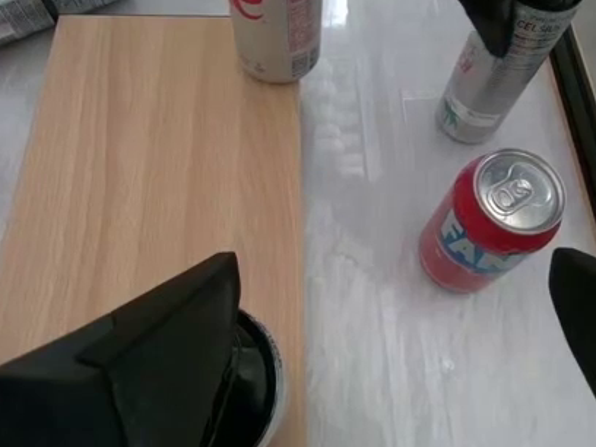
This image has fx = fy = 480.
**Question:** In the real world, how wide is the red can at (494, 222)?
**Answer:** Approx. 57 mm.

**Question:** Report the depth value at the red can at (494, 222).
**Answer:** Approx. 262 mm.

